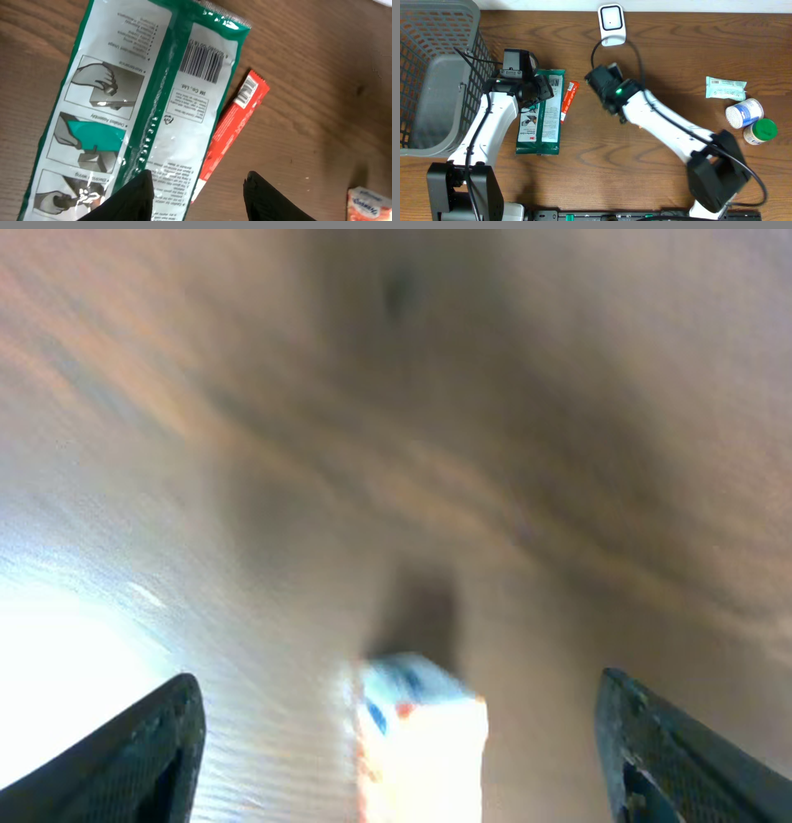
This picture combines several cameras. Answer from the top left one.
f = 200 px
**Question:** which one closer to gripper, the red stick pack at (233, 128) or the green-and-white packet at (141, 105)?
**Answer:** green-and-white packet

